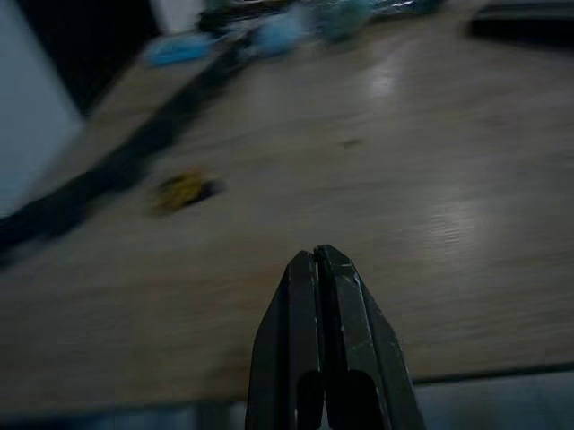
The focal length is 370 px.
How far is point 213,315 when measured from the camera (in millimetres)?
175

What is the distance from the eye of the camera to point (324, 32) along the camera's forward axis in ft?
1.586

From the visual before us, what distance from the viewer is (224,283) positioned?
0.190 m

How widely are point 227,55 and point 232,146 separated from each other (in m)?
0.182

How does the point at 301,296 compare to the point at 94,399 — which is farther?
the point at 94,399

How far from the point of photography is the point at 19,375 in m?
0.167

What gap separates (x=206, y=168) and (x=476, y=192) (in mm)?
189

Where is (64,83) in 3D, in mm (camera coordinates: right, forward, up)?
(-537, 859, 308)

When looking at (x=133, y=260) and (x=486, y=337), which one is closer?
(x=486, y=337)

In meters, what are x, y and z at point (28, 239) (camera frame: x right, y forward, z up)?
(-0.179, 0.248, -0.017)

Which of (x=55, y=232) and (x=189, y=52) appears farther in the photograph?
(x=189, y=52)

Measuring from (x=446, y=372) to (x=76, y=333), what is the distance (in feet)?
0.555

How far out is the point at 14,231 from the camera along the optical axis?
24.2cm

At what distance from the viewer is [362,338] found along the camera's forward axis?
7.0 centimetres

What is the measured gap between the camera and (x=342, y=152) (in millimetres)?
274

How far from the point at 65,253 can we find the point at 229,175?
119 mm

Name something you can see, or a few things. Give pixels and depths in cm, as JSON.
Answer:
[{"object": "small yellow scrap", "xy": [181, 190], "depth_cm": 25.8}]

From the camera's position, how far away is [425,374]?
0.454 feet
